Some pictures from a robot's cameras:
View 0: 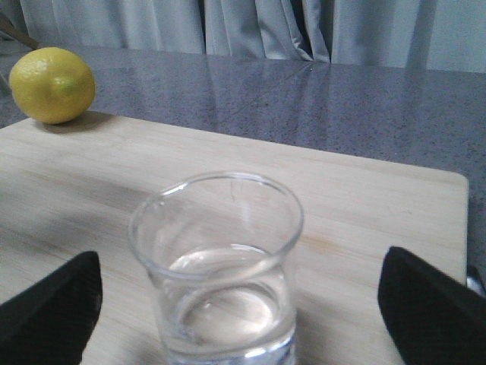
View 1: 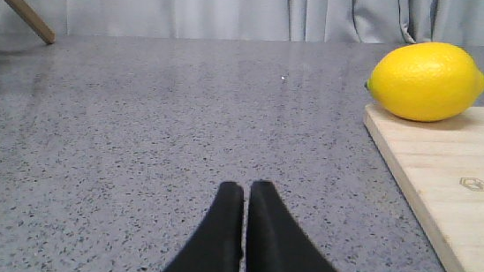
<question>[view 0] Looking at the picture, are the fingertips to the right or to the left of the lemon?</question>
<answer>Right.</answer>
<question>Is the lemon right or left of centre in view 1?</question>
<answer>Right.</answer>
